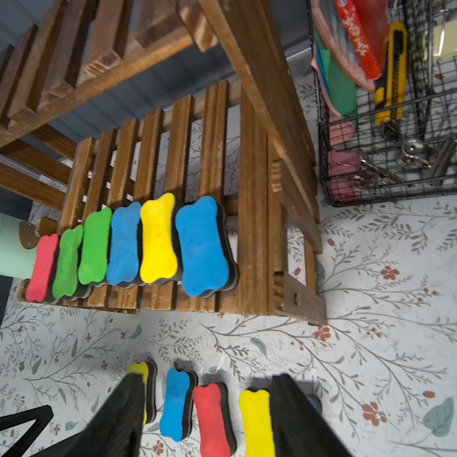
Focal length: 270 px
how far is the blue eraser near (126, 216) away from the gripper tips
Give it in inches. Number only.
7.6
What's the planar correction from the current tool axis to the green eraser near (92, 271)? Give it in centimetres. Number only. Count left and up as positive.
11.4, -5.7
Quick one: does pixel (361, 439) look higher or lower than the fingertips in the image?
lower
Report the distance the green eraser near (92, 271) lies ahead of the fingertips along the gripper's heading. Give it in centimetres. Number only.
15.3
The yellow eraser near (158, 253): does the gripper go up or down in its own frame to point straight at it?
down
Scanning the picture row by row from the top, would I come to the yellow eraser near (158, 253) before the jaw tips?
yes
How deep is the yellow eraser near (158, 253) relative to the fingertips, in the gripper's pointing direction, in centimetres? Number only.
13.0
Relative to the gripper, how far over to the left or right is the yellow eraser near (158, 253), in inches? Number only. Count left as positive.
1.7
